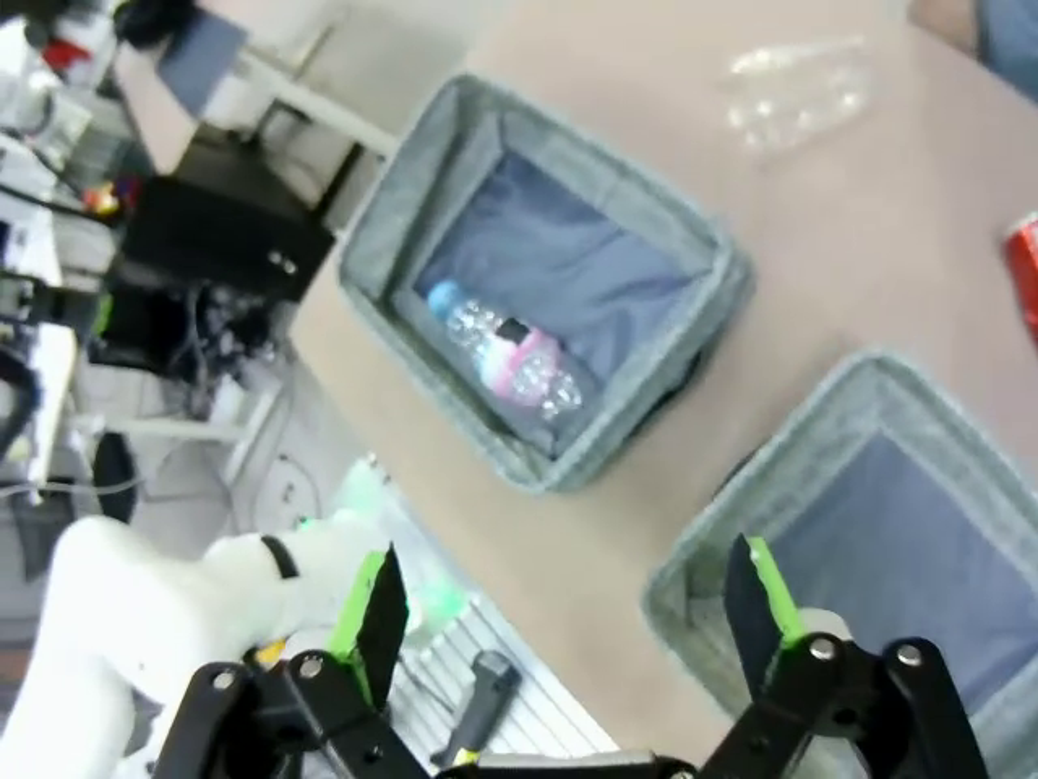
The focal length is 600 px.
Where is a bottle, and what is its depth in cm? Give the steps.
Pixel: (516, 357)
Opposite edges: (485, 385), (520, 321)
Size in the image = sqrt((520 - 485)^2 + (385 - 321)^2) = 73 px
True size: about 5.3 cm
Depth = focal length * true size / size in the image = 600 * 5.3 / 73 = 43.6 cm
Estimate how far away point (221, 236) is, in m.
1.435
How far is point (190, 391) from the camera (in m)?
2.332
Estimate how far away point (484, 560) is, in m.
0.493
